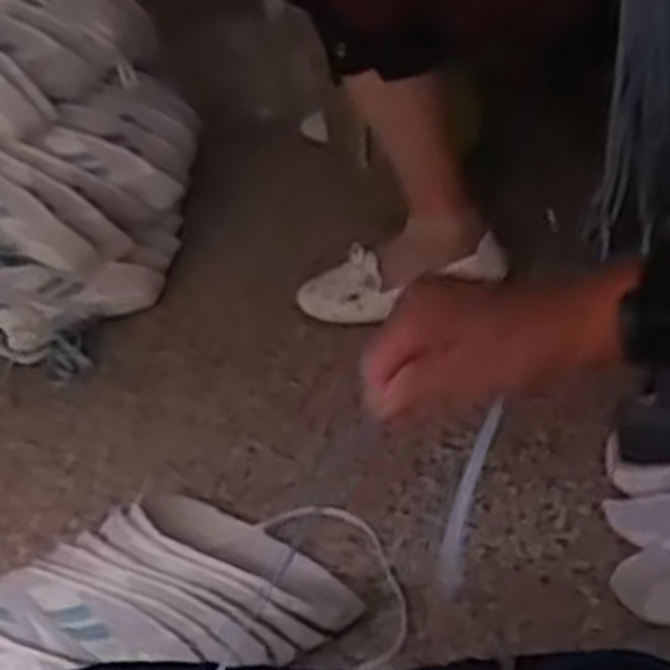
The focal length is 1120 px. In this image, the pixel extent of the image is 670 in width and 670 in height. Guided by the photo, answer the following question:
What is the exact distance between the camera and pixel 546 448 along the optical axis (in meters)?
1.116

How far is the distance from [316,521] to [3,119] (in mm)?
583

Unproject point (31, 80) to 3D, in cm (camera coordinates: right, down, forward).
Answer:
(-35.0, -29.3, 127.9)

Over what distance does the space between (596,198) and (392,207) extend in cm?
26.4

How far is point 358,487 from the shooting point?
3.713 feet

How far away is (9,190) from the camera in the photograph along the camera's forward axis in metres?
1.256

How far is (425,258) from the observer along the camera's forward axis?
48.63 inches

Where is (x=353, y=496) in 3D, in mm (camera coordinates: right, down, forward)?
(19, 163, 1126)

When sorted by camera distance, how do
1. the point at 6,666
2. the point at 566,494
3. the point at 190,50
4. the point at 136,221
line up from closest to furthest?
the point at 6,666
the point at 566,494
the point at 136,221
the point at 190,50

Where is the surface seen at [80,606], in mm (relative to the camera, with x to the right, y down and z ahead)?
(-210, 224, 908)

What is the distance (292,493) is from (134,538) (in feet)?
0.712

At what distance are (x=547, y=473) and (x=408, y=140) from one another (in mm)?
404

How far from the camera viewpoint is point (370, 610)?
1006 millimetres

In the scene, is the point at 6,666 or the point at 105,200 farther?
the point at 105,200

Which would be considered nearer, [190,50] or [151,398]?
[151,398]

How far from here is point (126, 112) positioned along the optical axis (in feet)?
4.517

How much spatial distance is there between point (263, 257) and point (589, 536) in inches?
22.54

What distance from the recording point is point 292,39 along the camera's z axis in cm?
159.3

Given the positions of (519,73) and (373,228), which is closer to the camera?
(519,73)

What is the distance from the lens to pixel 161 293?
1375 mm

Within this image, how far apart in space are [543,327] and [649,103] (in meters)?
0.771

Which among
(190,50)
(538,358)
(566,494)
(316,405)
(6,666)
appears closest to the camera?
(538,358)

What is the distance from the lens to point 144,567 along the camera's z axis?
944 mm
